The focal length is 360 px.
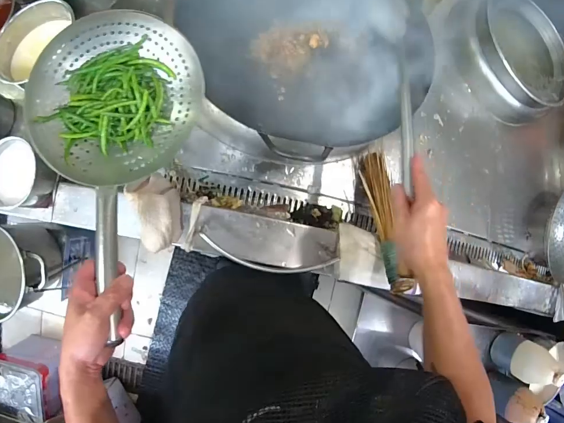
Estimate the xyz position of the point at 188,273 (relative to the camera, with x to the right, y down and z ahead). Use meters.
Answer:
(-0.366, 0.240, 1.354)

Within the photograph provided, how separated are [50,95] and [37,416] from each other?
116.9cm

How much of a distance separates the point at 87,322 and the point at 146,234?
0.242m

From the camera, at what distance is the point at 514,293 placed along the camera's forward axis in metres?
0.748

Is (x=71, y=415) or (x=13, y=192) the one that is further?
(x=13, y=192)

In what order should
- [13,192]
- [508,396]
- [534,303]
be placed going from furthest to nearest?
[534,303] > [508,396] > [13,192]

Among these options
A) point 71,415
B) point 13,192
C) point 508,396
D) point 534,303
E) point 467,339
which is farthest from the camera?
point 534,303

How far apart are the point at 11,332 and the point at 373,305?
61.36 inches

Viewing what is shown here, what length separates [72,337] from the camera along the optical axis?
322mm

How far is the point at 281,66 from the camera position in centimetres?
63.2

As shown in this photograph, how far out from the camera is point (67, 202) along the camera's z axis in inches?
22.27

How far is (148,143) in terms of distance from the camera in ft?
1.519

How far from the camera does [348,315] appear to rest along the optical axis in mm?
1351

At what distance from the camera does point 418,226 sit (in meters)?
0.428

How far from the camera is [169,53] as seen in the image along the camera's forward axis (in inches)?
17.43

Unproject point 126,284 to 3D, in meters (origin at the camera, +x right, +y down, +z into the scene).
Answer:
(-0.178, 0.081, 0.376)

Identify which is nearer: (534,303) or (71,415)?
(71,415)

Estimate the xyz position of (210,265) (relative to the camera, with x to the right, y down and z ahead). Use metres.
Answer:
(-0.280, 0.209, 1.364)

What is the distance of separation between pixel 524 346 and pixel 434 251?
1.538 feet

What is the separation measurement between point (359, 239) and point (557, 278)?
2.354 feet

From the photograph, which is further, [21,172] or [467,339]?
[21,172]

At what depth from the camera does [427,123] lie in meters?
0.767

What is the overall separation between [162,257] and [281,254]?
898mm
